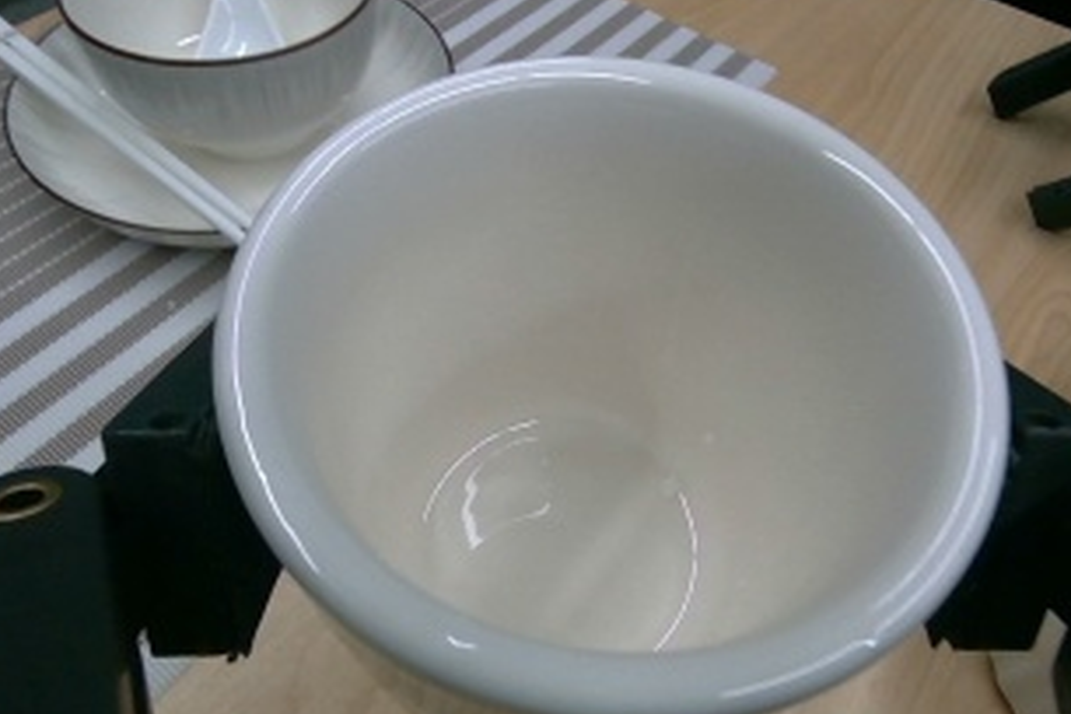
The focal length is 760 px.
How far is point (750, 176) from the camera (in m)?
0.10
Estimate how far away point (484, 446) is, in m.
0.13
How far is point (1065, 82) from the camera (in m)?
0.37
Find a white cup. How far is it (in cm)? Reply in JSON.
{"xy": [607, 404], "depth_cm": 12.9}
